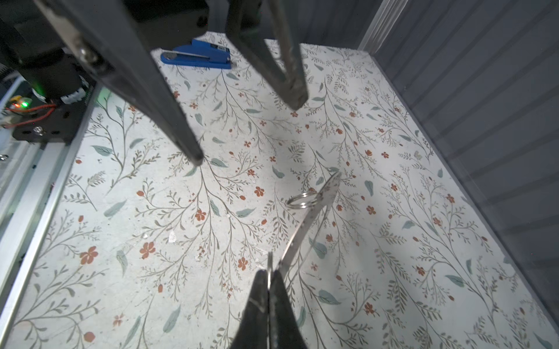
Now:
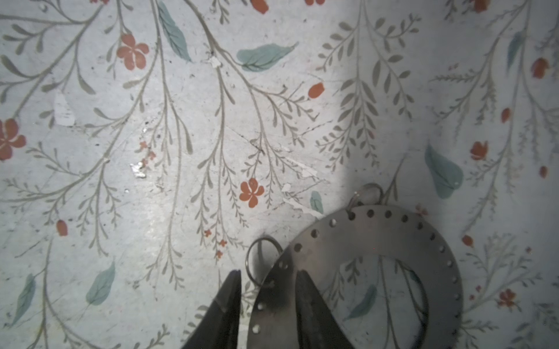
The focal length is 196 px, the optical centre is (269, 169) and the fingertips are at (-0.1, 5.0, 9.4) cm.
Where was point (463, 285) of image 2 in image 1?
[345, 302]
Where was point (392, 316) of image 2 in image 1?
[316, 325]
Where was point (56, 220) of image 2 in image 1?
[158, 284]
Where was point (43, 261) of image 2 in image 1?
[147, 307]
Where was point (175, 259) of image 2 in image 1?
[209, 300]
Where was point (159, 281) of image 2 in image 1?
[200, 313]
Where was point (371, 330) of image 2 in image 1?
[308, 336]
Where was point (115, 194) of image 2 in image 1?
[186, 269]
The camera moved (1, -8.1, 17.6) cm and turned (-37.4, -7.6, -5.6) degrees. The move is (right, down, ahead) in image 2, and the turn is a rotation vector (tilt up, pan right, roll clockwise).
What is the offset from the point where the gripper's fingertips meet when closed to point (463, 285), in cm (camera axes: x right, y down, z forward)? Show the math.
Same point in image 1: (345, 302)
Lens distortion: small
Without the rotation = (345, 302) rotated by (37.4, 7.6, 5.6) degrees = (354, 167)
Disparity in y = 167 − 285 = -118 px
Pixels from centre = 167 − 169 = -2 px
Depth = (focal length × move down − pixels from centre × move ahead) / disparity = (196 × (-8.1) − (-2) × 17.6) / (-118) = (-1587.6 − (-35.2)) / (-118) = -1552.4 / (-118) = 13.2 cm
Right of the camera ≈ 13.1 cm
Down from the camera ≈ 7.3 cm
Offset = (right, down, depth) − fingertips = (13.1, 7.3, 13.2) − (-0.1, 5.0, 9.4) = (13.2, 2.3, 3.8) cm
Would closing now pinch that exact spot? no
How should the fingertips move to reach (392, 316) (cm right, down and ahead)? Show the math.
Same point in image 1: (316, 325)
Lens distortion: small
Without the rotation = (316, 325) rotated by (37.4, 7.6, 5.6) degrees = (324, 179)
Disparity in y = 179 − 316 = -137 px
Pixels from centre = 179 − 169 = 10 px
Depth = (focal length × move down − pixels from centre × move ahead) / disparity = (196 × (-8.1) − 10 × 17.6) / (-137) = (-1587.6 − 176) / (-137) = -1763.6 / (-137) = 12.9 cm
Right of the camera ≈ 8.1 cm
Down from the camera ≈ 9.0 cm
Offset = (right, down, depth) − fingertips = (8.1, 9.0, 12.9) − (-0.1, 5.0, 9.4) = (8.2, 4.0, 3.5) cm
Would closing now pinch that exact spot? no
